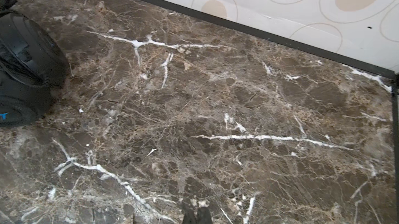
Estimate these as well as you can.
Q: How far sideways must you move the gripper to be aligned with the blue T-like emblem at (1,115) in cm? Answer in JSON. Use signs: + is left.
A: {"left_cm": 25.6}
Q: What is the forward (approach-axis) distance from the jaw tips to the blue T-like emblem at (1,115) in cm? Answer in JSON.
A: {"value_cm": 15.8}
